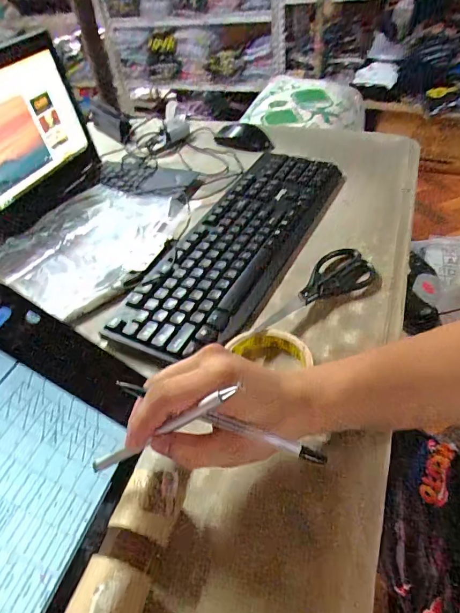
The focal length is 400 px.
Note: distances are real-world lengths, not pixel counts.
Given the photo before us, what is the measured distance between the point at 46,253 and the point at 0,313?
9.99 inches

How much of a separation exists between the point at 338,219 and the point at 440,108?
1.857 m

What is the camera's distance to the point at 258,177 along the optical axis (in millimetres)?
637

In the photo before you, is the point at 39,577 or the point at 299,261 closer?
the point at 39,577

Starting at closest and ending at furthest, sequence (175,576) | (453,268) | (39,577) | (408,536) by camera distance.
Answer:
(39,577) → (175,576) → (408,536) → (453,268)

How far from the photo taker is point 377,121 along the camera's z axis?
2.007 meters

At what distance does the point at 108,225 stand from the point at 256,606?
47.5 centimetres

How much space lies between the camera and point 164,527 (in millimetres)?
266

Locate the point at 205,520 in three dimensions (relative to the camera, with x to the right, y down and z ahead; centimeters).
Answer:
(-1.9, 16.0, 30.0)

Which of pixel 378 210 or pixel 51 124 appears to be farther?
pixel 51 124

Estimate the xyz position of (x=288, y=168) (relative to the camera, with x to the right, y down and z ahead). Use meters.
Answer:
(0.094, -0.222, 0.644)

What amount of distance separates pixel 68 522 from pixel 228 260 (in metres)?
0.323

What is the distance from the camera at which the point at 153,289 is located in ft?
1.528

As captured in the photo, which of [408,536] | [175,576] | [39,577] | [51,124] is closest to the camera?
[39,577]

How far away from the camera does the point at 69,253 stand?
522 mm

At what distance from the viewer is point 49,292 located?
0.486 meters

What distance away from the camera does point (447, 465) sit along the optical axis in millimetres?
473

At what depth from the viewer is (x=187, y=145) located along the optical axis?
790 millimetres

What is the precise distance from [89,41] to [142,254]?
73.3cm

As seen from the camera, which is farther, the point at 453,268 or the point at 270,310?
the point at 453,268

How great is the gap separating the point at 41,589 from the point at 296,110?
3.806 ft

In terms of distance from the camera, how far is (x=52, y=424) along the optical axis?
0.925 feet

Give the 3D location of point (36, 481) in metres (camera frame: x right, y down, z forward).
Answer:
(-0.126, 0.114, 0.260)
